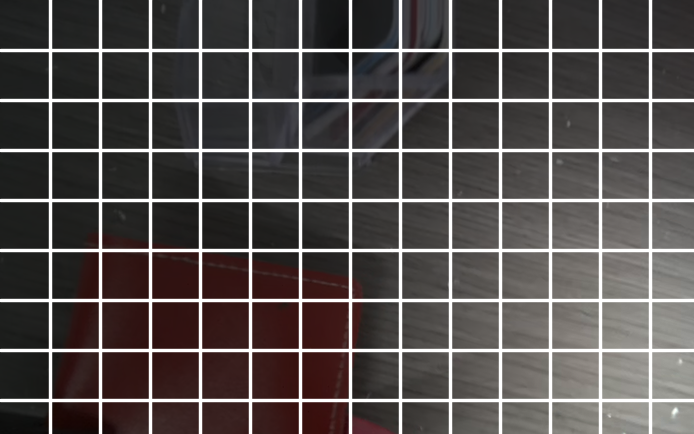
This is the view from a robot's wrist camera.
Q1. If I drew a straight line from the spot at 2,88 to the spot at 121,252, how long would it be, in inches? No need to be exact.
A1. ~3 inches.

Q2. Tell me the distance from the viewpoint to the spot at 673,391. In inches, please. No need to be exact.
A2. ~5 inches.

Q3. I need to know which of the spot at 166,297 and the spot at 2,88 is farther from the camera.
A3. The spot at 2,88.

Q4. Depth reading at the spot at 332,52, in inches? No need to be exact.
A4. ~4 inches.

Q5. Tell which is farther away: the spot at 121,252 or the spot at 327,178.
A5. The spot at 327,178.

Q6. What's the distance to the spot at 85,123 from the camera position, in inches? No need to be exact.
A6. ~7 inches.

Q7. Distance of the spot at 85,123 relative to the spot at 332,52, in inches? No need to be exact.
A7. ~4 inches.

